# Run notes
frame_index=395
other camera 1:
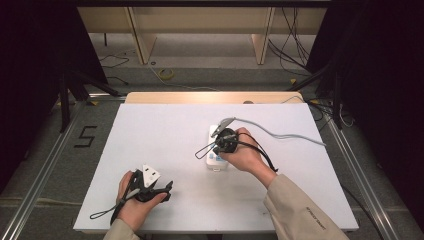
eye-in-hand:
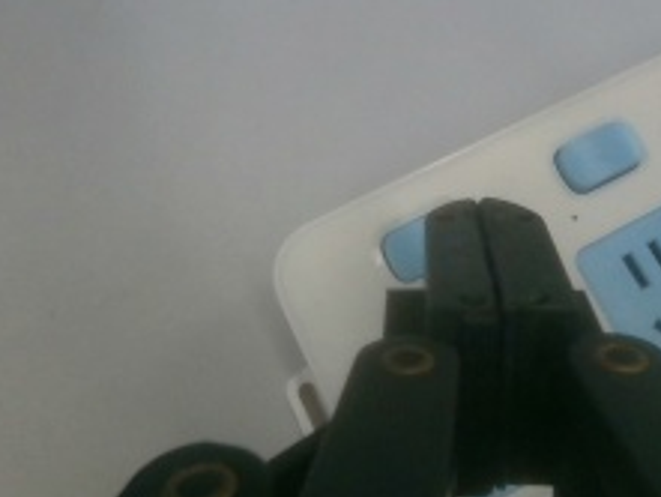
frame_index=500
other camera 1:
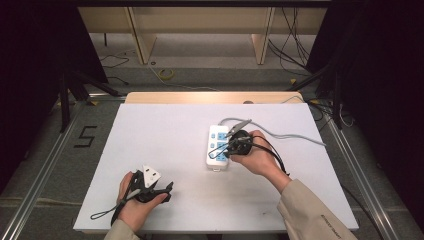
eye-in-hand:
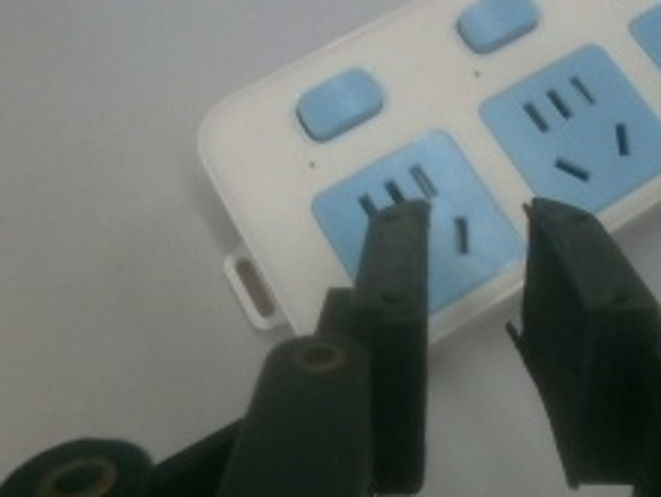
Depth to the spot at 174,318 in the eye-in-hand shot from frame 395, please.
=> 166 mm
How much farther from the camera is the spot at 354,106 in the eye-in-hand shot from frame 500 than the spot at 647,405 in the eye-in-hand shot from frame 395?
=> 82 mm
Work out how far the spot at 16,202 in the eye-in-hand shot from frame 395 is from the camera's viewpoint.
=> 176 mm
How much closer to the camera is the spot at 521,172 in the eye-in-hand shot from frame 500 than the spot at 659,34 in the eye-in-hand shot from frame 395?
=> 36 mm
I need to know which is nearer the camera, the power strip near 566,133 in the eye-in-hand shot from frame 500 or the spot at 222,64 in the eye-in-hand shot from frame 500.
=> the power strip near 566,133 in the eye-in-hand shot from frame 500
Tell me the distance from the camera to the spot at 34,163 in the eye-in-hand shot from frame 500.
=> 181 mm
